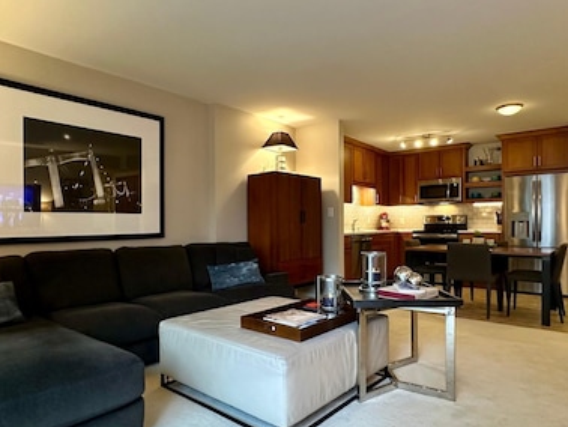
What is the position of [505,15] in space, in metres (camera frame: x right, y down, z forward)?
(1.46, -1.29, 2.65)

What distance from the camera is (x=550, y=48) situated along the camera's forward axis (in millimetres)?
3162

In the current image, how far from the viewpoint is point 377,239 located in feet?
22.3

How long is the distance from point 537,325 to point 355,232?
119 inches

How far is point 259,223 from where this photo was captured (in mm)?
4803

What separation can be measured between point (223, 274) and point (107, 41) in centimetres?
223

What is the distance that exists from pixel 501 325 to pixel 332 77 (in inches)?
120

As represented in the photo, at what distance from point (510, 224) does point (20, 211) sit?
20.3ft

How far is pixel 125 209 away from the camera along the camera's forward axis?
3.86 metres

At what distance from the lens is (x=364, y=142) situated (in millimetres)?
6751

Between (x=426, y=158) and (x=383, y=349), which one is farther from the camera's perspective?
(x=426, y=158)

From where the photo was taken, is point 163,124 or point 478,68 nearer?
point 478,68

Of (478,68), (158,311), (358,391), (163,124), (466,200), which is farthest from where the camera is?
(466,200)

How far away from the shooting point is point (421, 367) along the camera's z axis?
112 inches

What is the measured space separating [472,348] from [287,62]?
114 inches

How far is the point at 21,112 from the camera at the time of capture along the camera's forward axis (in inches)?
126

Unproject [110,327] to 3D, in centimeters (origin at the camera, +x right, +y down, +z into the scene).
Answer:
(-117, 77, 270)

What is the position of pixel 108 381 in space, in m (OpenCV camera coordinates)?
(-0.77, 0.74, 1.74)

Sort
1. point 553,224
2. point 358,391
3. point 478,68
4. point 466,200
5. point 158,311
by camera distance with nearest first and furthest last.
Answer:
1. point 358,391
2. point 158,311
3. point 478,68
4. point 553,224
5. point 466,200

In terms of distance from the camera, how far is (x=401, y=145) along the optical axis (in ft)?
22.7

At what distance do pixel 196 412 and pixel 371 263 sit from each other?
1.37m

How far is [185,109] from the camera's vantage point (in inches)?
177

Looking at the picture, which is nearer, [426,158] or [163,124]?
[163,124]
